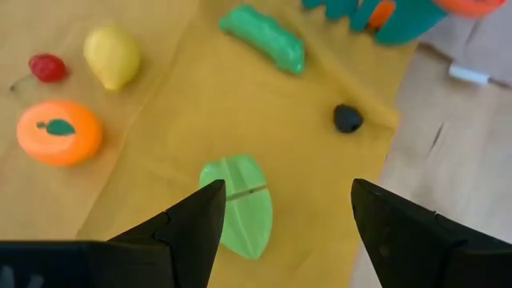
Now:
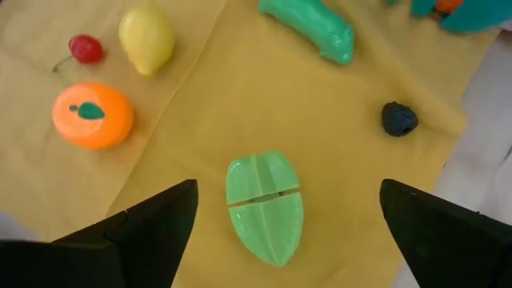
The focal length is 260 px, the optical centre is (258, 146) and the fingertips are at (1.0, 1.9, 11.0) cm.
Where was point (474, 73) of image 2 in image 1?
[403, 77]
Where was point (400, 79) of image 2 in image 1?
[345, 84]
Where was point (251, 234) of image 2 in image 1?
[227, 230]
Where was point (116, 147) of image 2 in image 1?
[85, 162]
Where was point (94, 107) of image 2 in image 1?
[64, 123]
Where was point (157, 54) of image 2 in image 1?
[123, 71]
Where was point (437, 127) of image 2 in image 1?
[378, 123]
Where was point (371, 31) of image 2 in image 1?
[318, 44]
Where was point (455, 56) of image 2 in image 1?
[388, 64]
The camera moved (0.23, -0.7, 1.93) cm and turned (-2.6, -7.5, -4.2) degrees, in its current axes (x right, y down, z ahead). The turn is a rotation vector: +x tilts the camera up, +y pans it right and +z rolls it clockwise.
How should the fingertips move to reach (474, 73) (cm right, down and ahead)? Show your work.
In image 1: (403, 77)
Lens distortion: small, but the parallax is too slight for a reliable depth
Depth by eye ≈ 21.2 cm
Right of the camera ≈ 17.8 cm
Down from the camera ≈ -6.1 cm
From the fingertips = (right, down, depth) − fingertips = (17.8, -6.1, 21.2) − (1.0, 1.9, 11.0) = (16.8, -8.0, 10.2) cm
Is that point where the fingertips would close? no
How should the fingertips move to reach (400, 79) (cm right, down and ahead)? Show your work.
In image 1: (345, 84)
Lens distortion: small
Without the rotation = (345, 84) rotated by (2.6, 7.5, 4.2) degrees = (391, 76)
Shift in x = 391 − 400 = -9 px, too small to triangulate
Depth by eye ≈ 20.9 cm
Right of the camera = (x − centre x) × depth ÷ focal length = (400 − 258) × 20.9 ÷ 260 = 11.4 cm
Down from the camera = (y − centre y) × depth ÷ focal length = (79 − 146) × 20.9 ÷ 260 = -5.4 cm
From the fingertips = (right, down, depth) − fingertips = (11.4, -5.4, 20.9) − (1.0, 1.9, 11.0) = (10.4, -7.3, 9.9) cm
Is that point where the fingertips would close? no
